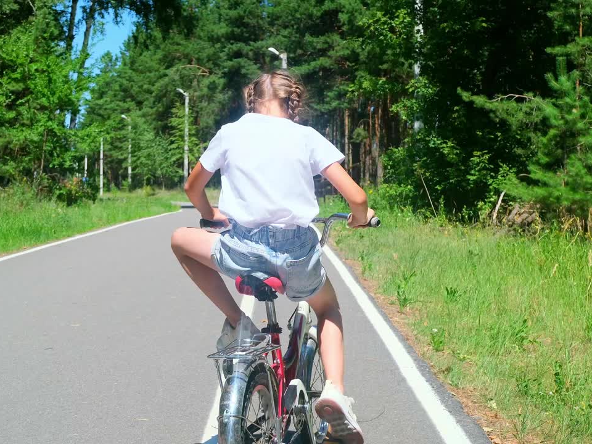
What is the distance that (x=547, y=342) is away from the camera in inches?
263

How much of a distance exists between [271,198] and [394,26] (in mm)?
18147

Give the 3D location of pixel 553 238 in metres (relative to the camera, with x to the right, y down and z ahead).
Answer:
(3.79, 0.24, 12.18)

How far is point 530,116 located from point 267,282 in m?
12.2

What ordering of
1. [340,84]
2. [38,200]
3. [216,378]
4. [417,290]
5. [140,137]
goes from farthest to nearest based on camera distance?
[140,137] > [340,84] > [38,200] > [417,290] > [216,378]

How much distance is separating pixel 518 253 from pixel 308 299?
8.02 metres

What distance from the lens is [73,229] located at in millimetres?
19265

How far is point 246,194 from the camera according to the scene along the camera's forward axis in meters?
3.44

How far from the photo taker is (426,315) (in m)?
7.85

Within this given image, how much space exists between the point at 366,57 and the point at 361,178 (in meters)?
14.9

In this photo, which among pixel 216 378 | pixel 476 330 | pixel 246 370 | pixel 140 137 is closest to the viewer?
pixel 246 370

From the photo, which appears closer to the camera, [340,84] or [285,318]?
[285,318]

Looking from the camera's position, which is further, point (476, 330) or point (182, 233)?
point (476, 330)

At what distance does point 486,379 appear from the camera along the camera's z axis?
18.2 feet

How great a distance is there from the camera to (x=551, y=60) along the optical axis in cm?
1811

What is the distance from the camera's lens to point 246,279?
334 centimetres

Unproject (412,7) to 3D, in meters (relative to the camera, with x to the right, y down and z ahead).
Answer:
(2.74, -5.07, 19.38)

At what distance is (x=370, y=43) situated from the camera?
22.4 m

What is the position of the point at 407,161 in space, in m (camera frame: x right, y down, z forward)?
(2.99, -1.61, 21.91)

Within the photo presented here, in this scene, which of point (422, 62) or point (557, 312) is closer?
point (557, 312)

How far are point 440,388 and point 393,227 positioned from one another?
12.4m

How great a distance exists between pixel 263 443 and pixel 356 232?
1437 centimetres

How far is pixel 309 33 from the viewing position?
52.5 meters
